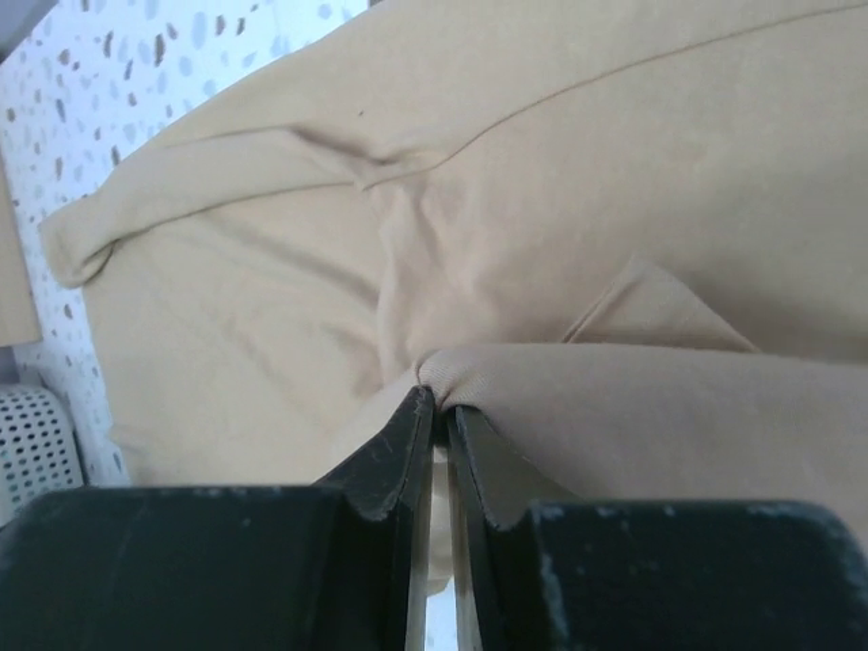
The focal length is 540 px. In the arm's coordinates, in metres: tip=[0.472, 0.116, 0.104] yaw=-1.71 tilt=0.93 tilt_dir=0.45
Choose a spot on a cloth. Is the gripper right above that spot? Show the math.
Cloth: at (275, 263)
Spot straight below the gripper: (566, 353)
Offset right in the image: about -0.183 m
Offset up in the image: about 0.035 m
Image right, in the arm's axes = (cos(yaw), sin(yaw)) = (cos(-1.71), sin(-1.71)) = (-0.139, -0.990)
Image up, in the arm's axes = (-sin(yaw), cos(yaw)) = (0.990, -0.139)
Move = offset right * image right + offset up * image up = -0.183 * (-0.139, -0.990) + 0.035 * (0.990, -0.139) = (0.060, 0.176) m
Target = tip + move = (0.472, 0.116) + (0.060, 0.176) = (0.532, 0.292) m
Length of the move = sqrt(0.060^2 + 0.176^2) = 0.186 m
Lined up (within 0.02 m)? 0.186 >= 0.02, so no
